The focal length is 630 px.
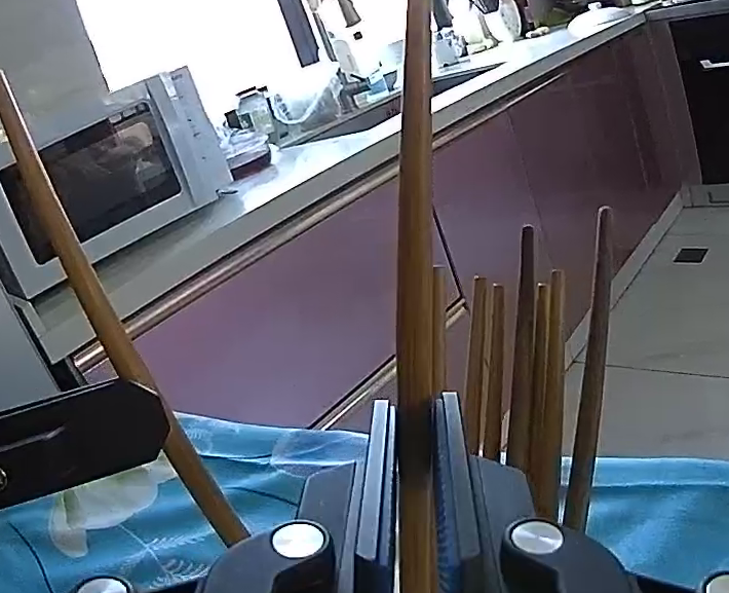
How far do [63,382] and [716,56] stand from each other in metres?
2.112

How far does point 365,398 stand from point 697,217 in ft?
5.393

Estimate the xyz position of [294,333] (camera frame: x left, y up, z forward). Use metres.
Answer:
(0.111, -0.058, 0.989)

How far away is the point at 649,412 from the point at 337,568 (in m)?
1.457

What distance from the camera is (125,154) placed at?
3.094 ft

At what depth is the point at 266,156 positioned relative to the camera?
4.259 feet

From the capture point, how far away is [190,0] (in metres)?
1.518

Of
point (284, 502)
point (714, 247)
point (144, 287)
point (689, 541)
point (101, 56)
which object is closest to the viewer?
point (689, 541)

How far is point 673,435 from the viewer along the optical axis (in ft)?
4.120

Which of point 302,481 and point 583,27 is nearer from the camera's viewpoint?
point 302,481

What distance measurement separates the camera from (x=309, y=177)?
100.3 cm

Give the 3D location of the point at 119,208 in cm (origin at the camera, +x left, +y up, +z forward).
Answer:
(39.7, 13.8, 96.0)

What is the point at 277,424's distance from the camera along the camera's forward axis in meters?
0.969

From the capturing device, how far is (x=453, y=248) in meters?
1.241

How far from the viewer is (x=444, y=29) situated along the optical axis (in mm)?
2135

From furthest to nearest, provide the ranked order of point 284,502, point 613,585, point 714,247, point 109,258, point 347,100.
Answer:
1. point 714,247
2. point 347,100
3. point 109,258
4. point 284,502
5. point 613,585

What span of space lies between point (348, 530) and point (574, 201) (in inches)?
64.03

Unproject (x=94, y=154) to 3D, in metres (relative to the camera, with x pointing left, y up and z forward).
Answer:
(0.430, 0.218, 0.918)

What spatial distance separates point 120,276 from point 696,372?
1.301m

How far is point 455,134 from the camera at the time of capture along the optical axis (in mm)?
1230

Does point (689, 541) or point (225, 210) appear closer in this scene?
point (689, 541)

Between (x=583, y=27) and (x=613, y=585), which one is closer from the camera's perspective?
(x=613, y=585)

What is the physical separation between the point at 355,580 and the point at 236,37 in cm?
177.4
